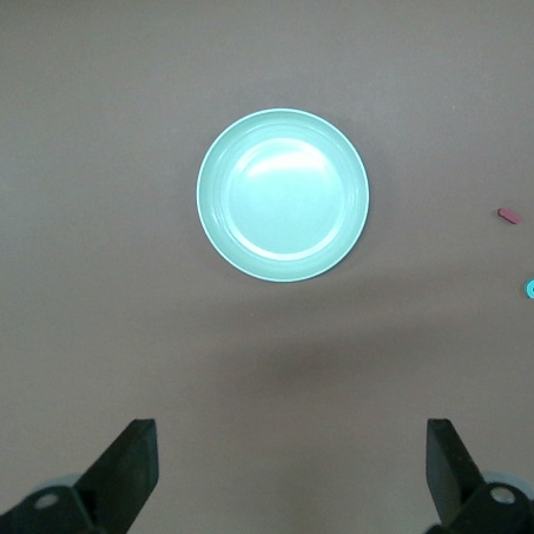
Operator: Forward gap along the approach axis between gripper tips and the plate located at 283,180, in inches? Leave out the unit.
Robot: 15.3
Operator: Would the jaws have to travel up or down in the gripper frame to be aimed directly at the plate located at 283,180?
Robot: up
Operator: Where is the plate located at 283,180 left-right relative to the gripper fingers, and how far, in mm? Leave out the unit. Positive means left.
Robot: 36
